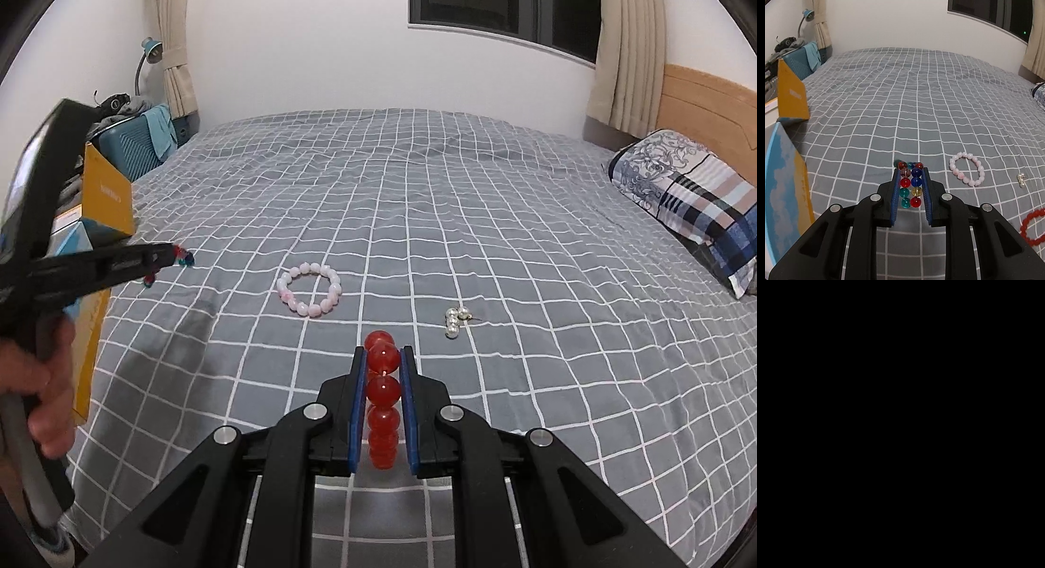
What's the distance to the surface at (907,195) from the camera position? Report lengths in millimetres. Tell me briefly.
Answer: The surface at (907,195) sits about 111 millimeters away.
Depth reading at the surface at (871,182)? Report lengths in millimetres. Tell me briefly.
Answer: The depth is 206 millimeters.
How far back from the lens is the surface at (947,131)? Report lengths in millimetres. Tell me briefly.
Answer: Approximately 304 millimeters.
how far apart the surface at (947,131) and the surface at (954,48)
Report lengths in millimetres. Tell me briefly.
Answer: That's roughly 903 millimeters.
Of the surface at (917,205) and the surface at (954,48), which one is farther from the camera? Tell me briefly.
Answer: That would be the surface at (954,48).
What is the true 3D distance from the surface at (907,195) to the surface at (940,210)? Report lengths in millimetres. Tell me briefly.
Answer: Approximately 47 millimeters.
